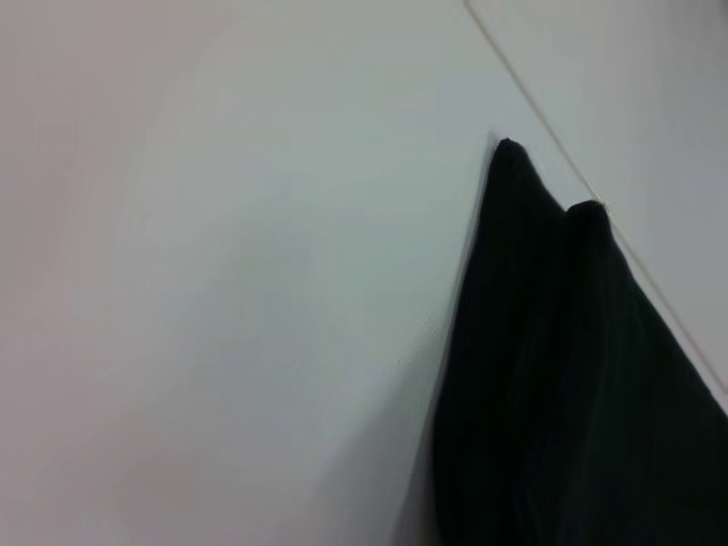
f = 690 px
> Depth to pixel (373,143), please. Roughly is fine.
9 in
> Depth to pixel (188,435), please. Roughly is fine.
6 in
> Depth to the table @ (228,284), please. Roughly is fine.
7 in
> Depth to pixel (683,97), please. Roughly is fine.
22 in
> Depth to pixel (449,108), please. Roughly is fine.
11 in
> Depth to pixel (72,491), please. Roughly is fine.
5 in
